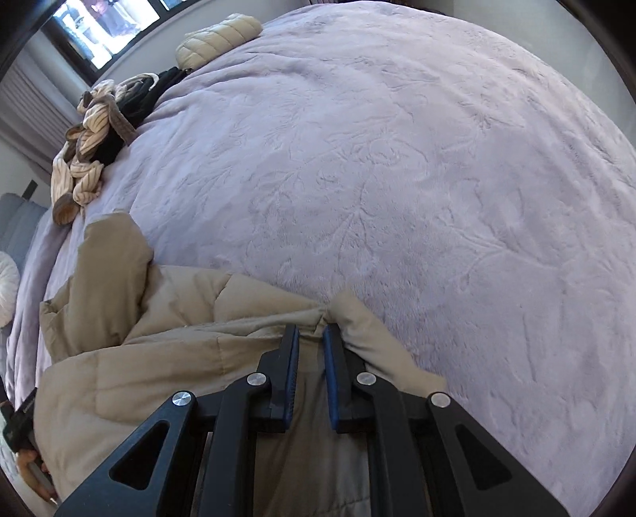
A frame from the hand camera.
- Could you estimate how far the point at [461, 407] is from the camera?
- about 55 millimeters
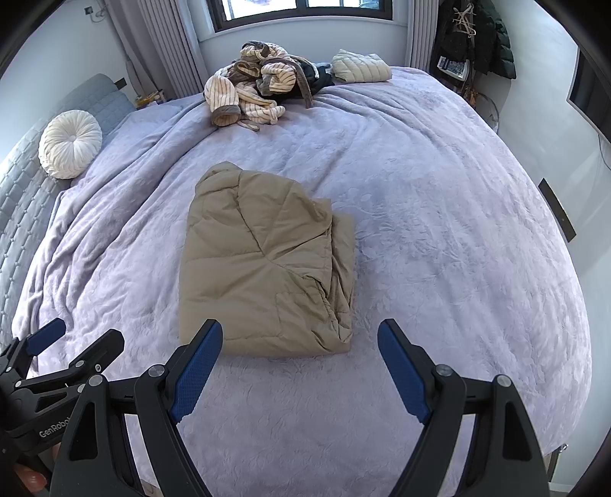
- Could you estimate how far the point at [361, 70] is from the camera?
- about 688 millimeters
